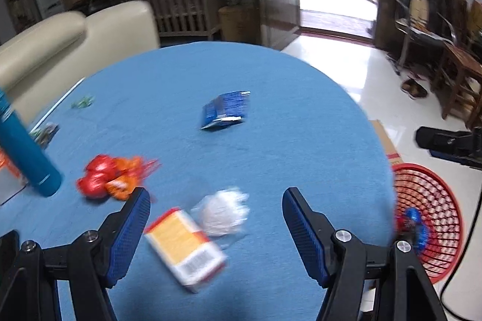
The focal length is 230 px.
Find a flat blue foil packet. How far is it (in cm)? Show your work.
Position in the image: (224, 111)
Opposite edges: (202, 114), (247, 105)
Apparent size = √((247 - 202)² + (114 - 105)²) = 46 px
Actual size ≈ 8.4 cm
Distance = focal length × actual size / apparent size = 230 × 8.4 / 46 = 42.0 cm
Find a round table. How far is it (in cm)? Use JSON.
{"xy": [289, 107], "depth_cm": 41.2}
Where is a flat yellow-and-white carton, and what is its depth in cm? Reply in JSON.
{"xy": [185, 248], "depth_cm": 20.2}
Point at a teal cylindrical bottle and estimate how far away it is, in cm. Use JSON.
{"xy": [19, 148], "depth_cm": 26.0}
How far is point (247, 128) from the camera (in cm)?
38.6
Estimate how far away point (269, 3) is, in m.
1.548
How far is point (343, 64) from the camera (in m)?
1.702
